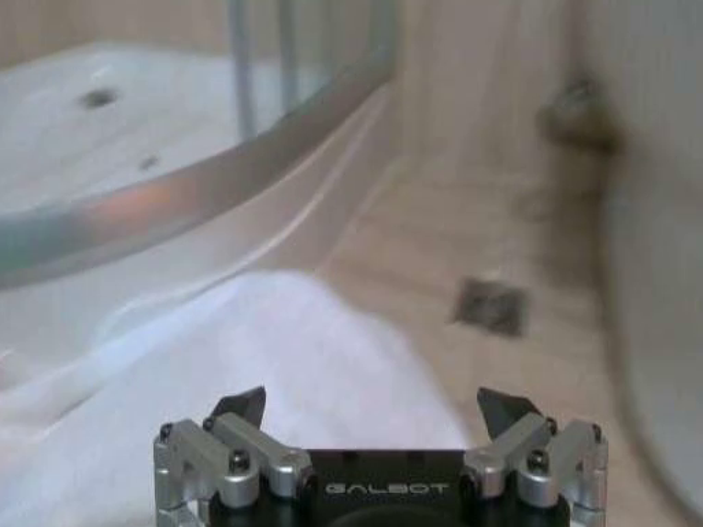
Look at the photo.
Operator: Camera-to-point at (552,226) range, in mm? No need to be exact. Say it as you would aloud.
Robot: eight hundred twenty-five millimetres
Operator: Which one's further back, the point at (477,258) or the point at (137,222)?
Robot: the point at (477,258)
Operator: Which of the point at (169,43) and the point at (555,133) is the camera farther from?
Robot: the point at (169,43)
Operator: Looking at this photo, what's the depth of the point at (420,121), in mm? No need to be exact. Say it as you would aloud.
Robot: nine hundred ninety-four millimetres
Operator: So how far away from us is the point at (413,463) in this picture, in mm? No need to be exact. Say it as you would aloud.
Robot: one hundred forty-six millimetres
